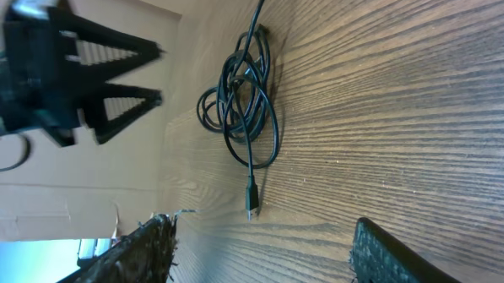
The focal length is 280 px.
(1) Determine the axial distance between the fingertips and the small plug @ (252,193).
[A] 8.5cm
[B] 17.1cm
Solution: B
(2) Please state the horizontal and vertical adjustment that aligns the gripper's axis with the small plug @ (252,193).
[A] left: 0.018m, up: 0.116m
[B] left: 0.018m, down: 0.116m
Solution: B
